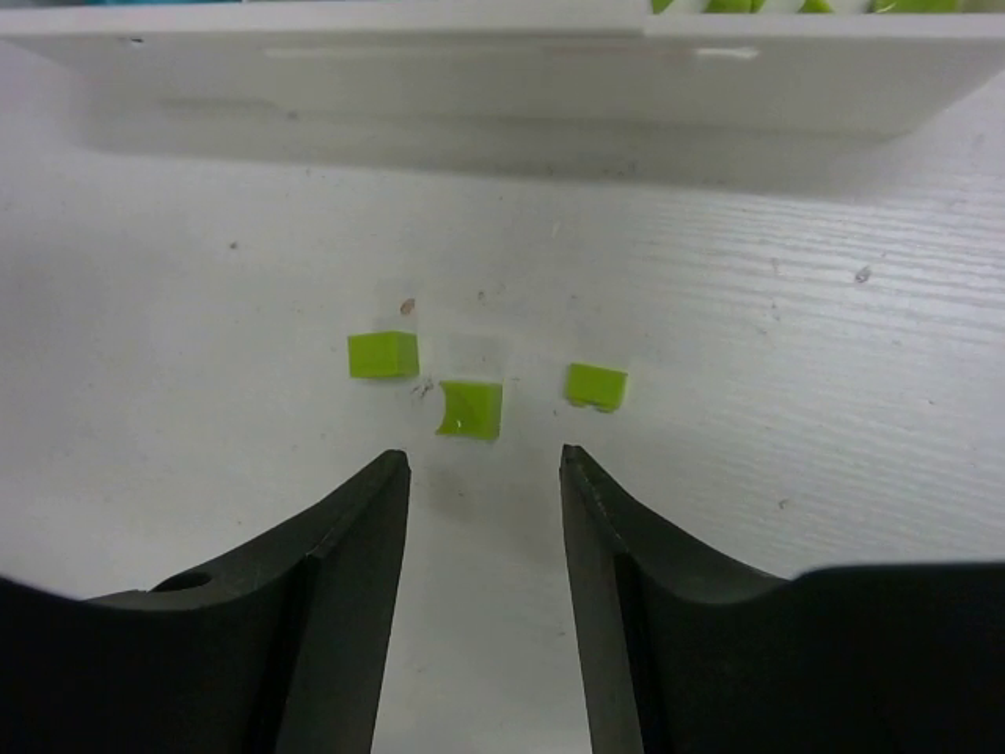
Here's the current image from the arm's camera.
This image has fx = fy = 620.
The maximum extent of the bright green brick seen at [379, 354] is roughly 0.021m.
In reality, the bright green brick seen at [379, 354] is 0.013m wide.
Along the camera's viewing axis, the bright green brick seen at [379, 354] is 0.183m out.
